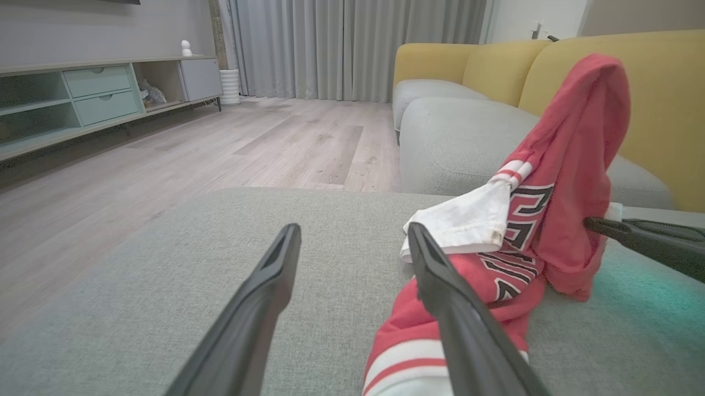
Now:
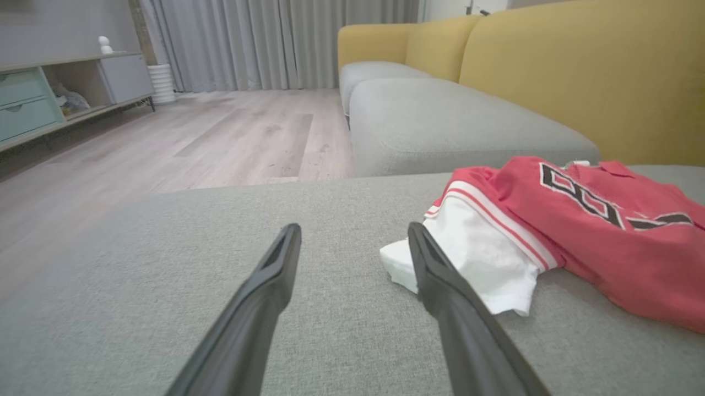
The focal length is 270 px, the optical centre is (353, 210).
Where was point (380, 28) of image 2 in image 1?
[439, 48]
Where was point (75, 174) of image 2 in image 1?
[148, 160]
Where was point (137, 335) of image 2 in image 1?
[210, 309]
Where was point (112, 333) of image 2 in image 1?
[189, 303]
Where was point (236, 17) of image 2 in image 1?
[303, 30]
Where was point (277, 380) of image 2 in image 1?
[332, 370]
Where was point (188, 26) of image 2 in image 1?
[259, 36]
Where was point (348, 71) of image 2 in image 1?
[403, 88]
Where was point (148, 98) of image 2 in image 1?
[217, 98]
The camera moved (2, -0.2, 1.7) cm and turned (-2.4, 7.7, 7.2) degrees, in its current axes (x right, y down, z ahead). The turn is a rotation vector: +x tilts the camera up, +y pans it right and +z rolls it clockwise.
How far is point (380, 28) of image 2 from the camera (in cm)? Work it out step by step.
Same point in image 1: (439, 48)
Lens distortion: small
With the camera's turn undone = (439, 48) rotated by (2.4, -7.7, -7.2) degrees = (381, 30)
Parallax in y = 30 - 28 = 2 px, too small to triangulate
Depth by eye ≈ 243.3 cm
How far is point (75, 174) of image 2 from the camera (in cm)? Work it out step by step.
Same point in image 1: (148, 160)
Lens distortion: too large to triangulate
Depth by eye ≈ 126.4 cm
